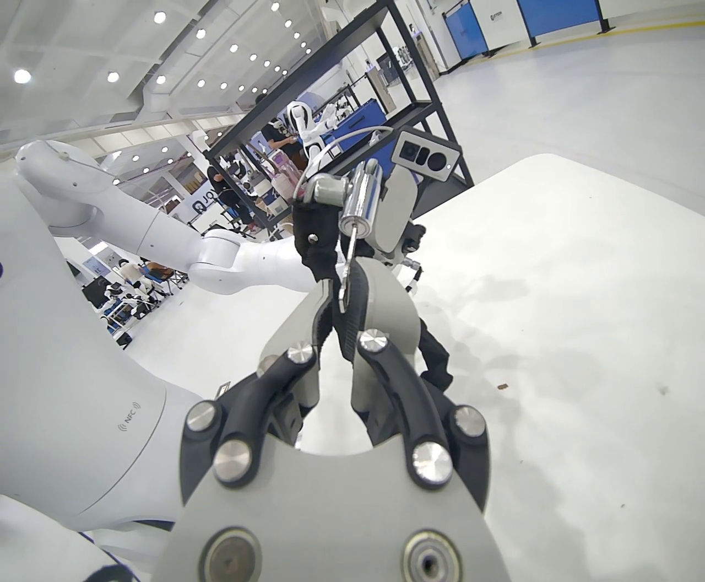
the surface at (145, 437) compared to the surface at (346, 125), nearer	the surface at (145, 437)
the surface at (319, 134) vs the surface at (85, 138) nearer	the surface at (319, 134)
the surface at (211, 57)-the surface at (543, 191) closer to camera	the surface at (543, 191)
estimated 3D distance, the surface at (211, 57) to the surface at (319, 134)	4.3 m
